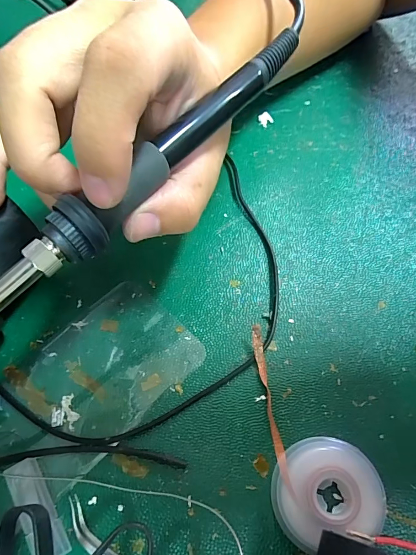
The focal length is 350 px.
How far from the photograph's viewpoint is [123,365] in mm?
185

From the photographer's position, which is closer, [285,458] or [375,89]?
[285,458]

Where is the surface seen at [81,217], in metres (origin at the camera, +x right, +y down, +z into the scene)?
(-0.045, -0.019, 0.129)

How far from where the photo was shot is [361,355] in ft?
0.632

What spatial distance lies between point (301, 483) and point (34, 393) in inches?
5.63

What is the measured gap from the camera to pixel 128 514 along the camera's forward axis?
147 millimetres

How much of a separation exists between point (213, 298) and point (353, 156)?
0.501 feet

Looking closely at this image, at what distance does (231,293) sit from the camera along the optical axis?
21.2 cm

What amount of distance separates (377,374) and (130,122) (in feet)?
0.556

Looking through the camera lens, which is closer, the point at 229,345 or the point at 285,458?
the point at 285,458

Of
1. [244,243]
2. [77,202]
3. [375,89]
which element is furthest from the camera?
[375,89]

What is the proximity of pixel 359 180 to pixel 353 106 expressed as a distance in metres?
0.075

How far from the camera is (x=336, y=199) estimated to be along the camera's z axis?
0.824ft

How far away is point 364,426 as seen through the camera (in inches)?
6.74

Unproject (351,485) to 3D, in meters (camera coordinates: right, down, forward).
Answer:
(0.066, 0.097, 0.149)

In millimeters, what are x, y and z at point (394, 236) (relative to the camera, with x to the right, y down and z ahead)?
(121, -23, 238)

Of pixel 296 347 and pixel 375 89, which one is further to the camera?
pixel 375 89

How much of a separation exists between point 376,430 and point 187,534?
0.352 feet

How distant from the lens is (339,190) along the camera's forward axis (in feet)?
0.838

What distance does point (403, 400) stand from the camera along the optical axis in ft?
0.589

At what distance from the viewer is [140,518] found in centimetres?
14.6

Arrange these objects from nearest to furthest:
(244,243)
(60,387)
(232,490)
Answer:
(232,490)
(60,387)
(244,243)

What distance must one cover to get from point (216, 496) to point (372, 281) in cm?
15.6
